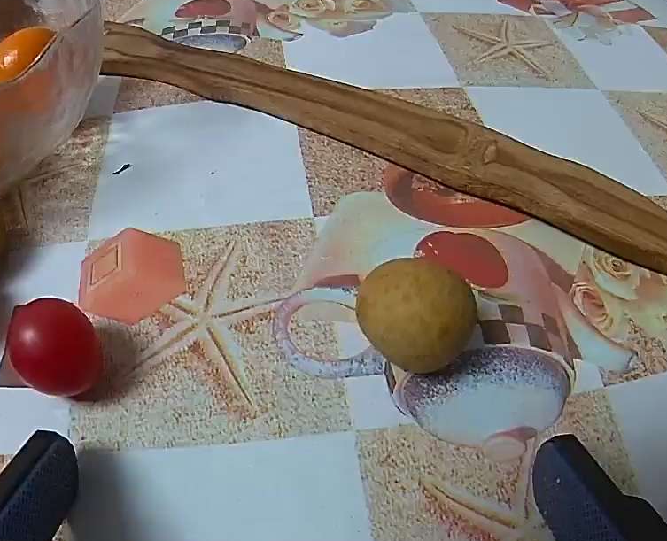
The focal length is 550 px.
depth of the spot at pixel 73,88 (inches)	5.7
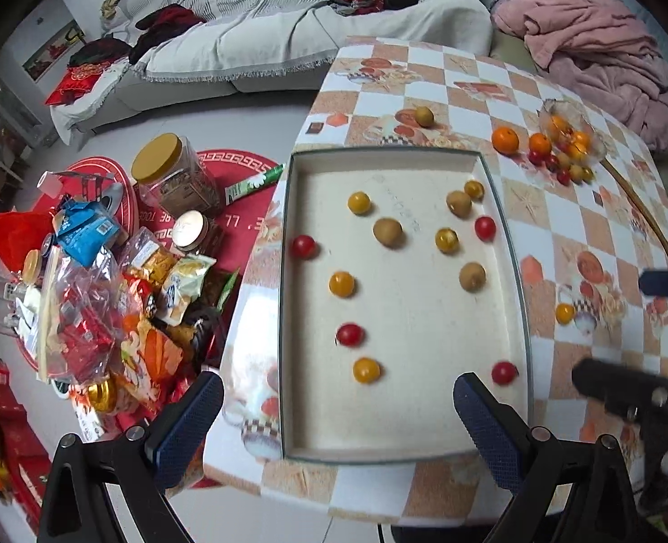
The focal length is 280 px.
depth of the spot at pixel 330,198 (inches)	11.4
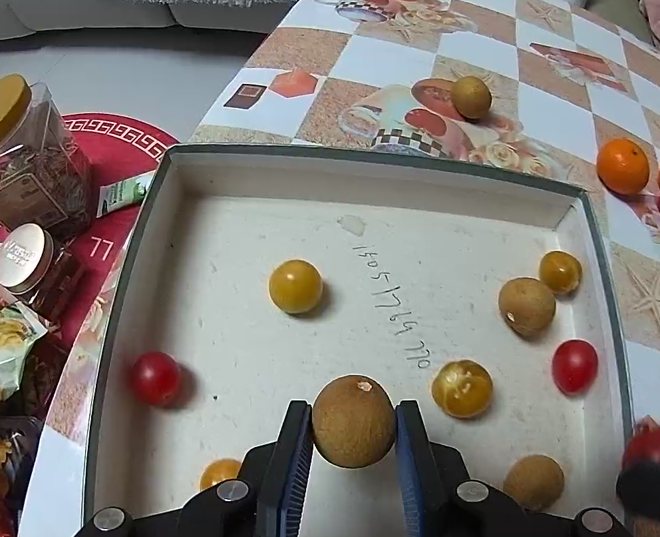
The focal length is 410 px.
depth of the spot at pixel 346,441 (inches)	4.1
